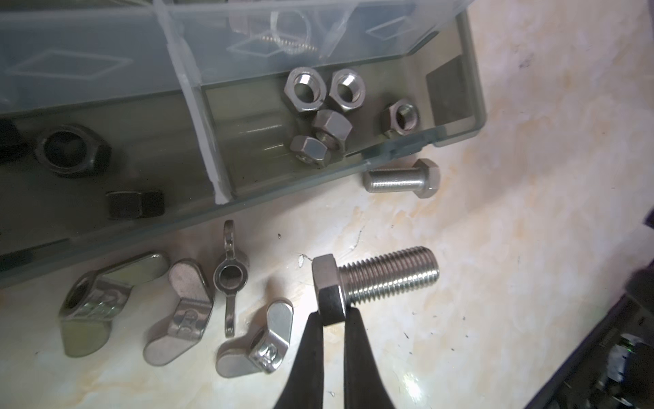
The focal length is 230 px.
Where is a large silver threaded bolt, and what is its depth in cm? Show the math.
Location: (405, 270)
Endpoints: (316, 292), (436, 261)
Apparent span = √((436 - 316)² + (292 - 261)²) = 124 px
Actual span ≈ 5.0 cm
Distance from the camera = focal length × actual span / apparent span = 230 × 5.0 / 124 = 9.3 cm
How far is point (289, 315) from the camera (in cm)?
13.1
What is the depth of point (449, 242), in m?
0.192
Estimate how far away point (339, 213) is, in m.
0.157
